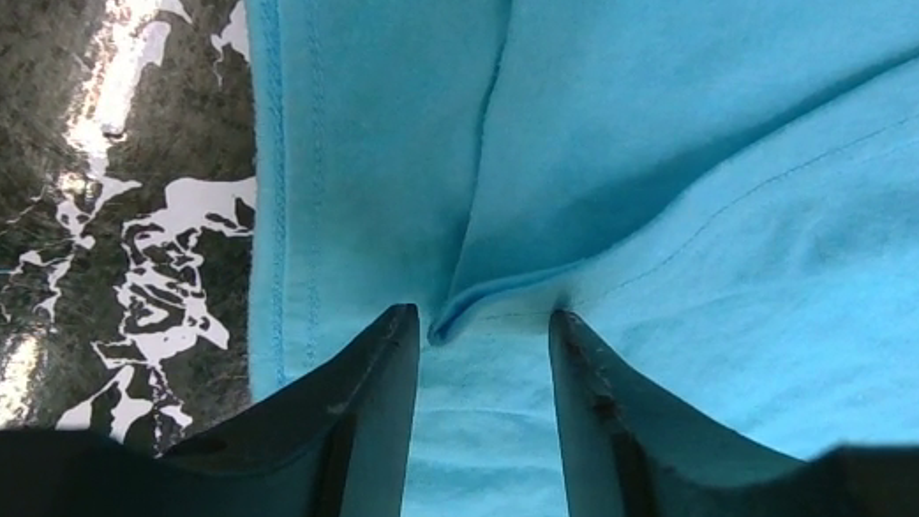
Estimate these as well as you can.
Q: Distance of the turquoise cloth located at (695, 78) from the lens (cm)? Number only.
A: 14.0
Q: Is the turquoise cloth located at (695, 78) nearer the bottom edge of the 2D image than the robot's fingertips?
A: no
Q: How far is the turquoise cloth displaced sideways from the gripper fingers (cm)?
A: right by 4.3
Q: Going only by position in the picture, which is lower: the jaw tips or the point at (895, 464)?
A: the point at (895, 464)
